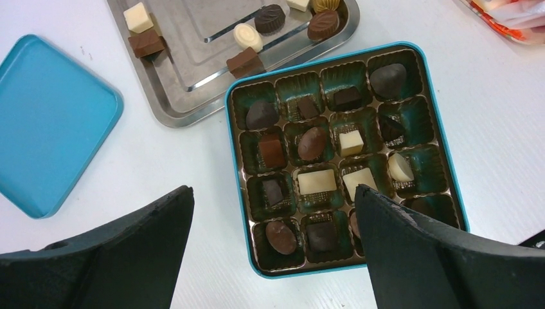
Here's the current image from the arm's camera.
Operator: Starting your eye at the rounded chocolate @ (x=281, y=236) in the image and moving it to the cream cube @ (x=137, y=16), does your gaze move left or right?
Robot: Left.
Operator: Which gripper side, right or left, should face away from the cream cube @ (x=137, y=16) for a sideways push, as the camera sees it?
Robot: Right.
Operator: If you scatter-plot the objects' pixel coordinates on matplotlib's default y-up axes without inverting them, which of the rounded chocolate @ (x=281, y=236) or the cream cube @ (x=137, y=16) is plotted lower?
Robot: The cream cube.
